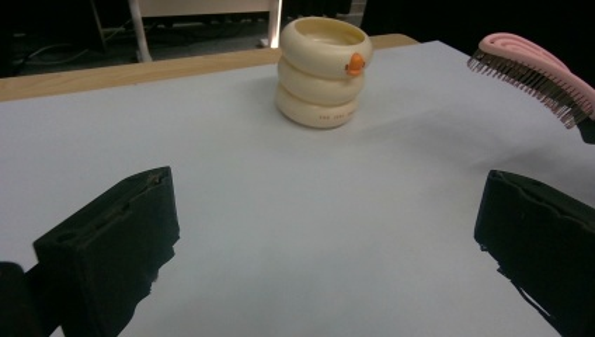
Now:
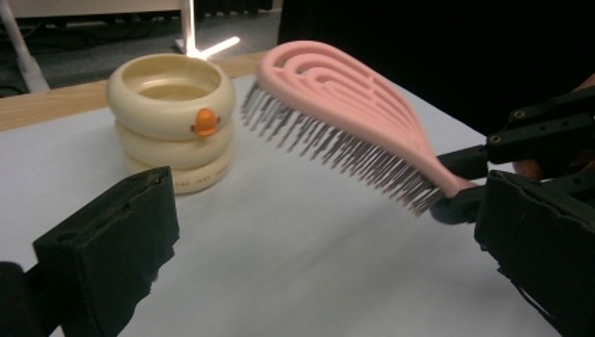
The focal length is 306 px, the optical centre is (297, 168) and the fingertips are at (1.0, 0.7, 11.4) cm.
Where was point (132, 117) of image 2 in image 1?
[301, 54]
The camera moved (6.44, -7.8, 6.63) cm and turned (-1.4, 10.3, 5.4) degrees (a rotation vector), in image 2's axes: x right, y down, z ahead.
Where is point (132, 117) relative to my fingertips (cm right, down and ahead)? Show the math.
In image 1: (301, 54)
Lens distortion: small
Without the rotation = (301, 54) rotated by (1.4, -10.3, -5.4) degrees = (234, 46)
Parallax in x = 234 - 132 = 102 px
Pixels from centre = 234 - 297 = -63 px
Depth = (focal length × move right - pixels from centre × move ahead) / parallax = (306 × 6.44 - (-63) × 6.63) / 102 = (1970.64 - (-417.69)) / 102 = 2388.33 / 102 = 23.4 cm
Right of the camera = (x - centre x) × depth / focal length = (132 - 297) × 23.4 / 306 = -12.6 cm
Down from the camera = (y - centre y) × depth / focal length = (117 - 168) × 23.4 / 306 = -3.9 cm
Offset = (right, down, depth) - fingertips = (-12.6, -3.9, 23.4) - (1.0, 0.7, 11.4) = (-13.6, -4.6, 12.0) cm
Between the fingers? no
